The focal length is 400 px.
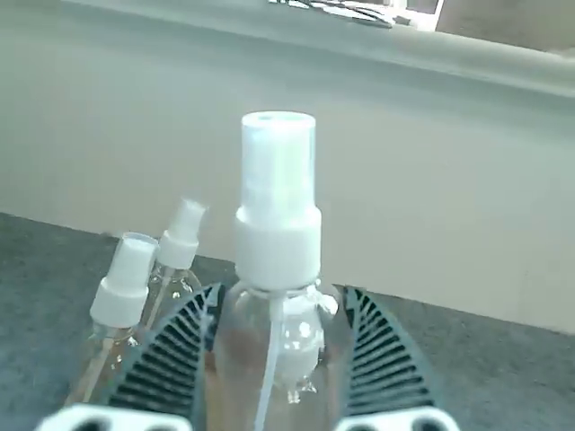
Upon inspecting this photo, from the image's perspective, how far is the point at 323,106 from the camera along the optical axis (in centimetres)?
39.4

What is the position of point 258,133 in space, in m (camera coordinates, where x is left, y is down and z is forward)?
(0.009, -0.018, 0.089)

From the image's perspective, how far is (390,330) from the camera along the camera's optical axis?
9.9 cm

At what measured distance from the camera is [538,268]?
1.422ft

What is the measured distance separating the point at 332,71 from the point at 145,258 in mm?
265

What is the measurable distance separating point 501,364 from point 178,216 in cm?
32.3

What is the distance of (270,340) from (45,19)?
430mm

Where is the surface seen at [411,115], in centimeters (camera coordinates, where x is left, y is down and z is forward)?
(-10.9, -9.6, 38.9)

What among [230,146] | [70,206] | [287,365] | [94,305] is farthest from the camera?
[70,206]

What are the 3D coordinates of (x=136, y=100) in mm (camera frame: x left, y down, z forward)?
(163, -117, 410)

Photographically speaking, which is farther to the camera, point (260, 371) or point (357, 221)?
point (357, 221)

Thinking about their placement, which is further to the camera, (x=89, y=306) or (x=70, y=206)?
(x=70, y=206)

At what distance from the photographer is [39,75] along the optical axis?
0.410m

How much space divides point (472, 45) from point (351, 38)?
3.96 inches

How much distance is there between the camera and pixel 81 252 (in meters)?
0.427

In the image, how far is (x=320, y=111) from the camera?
39.6 centimetres

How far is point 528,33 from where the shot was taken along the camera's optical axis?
0.371m

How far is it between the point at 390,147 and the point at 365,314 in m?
0.319

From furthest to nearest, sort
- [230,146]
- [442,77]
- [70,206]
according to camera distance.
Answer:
[70,206]
[230,146]
[442,77]

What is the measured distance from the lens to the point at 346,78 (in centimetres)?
38.2

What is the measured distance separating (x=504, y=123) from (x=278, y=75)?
0.217 metres

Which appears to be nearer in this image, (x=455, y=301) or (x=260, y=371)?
(x=260, y=371)

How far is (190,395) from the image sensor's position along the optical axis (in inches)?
3.34
